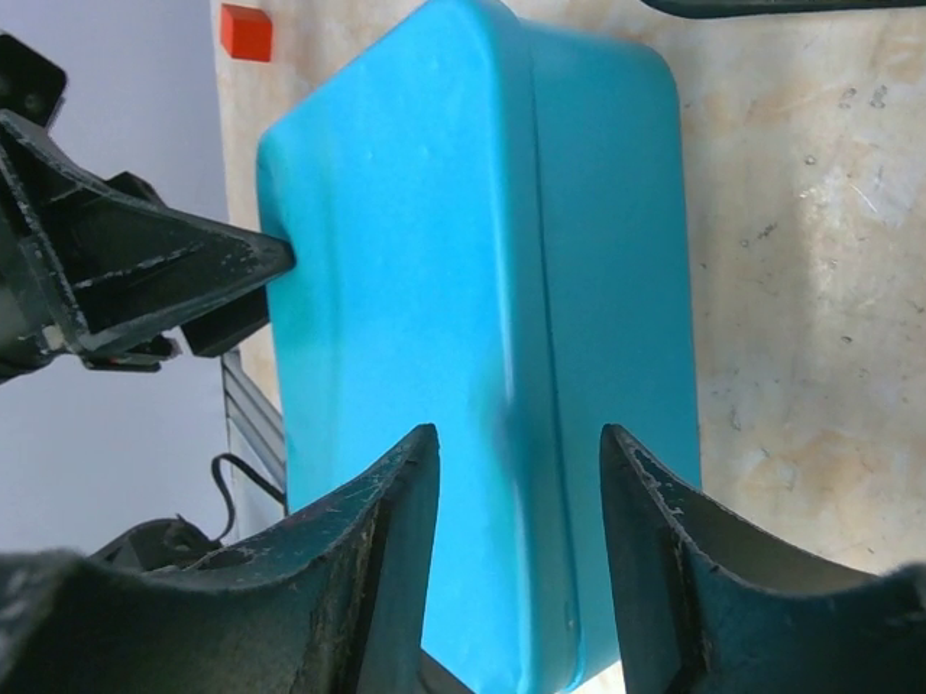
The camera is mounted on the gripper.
- How far does the teal box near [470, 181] sit from the gripper fingertips?
- approx 6.1 cm
